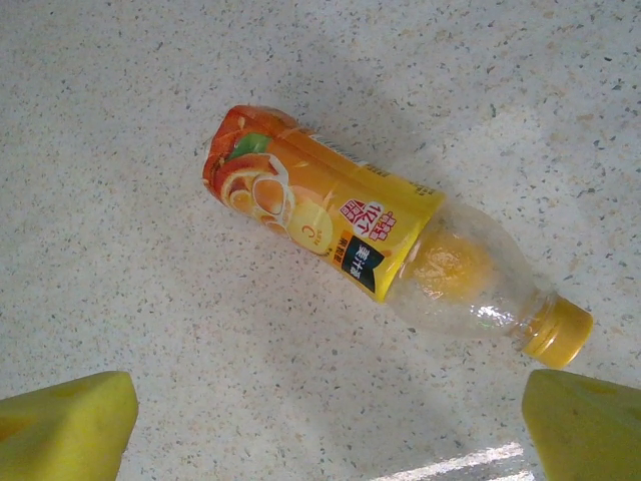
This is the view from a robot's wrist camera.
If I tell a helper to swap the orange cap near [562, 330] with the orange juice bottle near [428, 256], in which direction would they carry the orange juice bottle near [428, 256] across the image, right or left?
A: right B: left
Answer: A
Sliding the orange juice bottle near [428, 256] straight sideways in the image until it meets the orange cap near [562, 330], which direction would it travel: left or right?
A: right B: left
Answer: A
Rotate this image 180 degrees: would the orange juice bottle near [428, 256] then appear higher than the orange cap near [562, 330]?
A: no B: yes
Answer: A
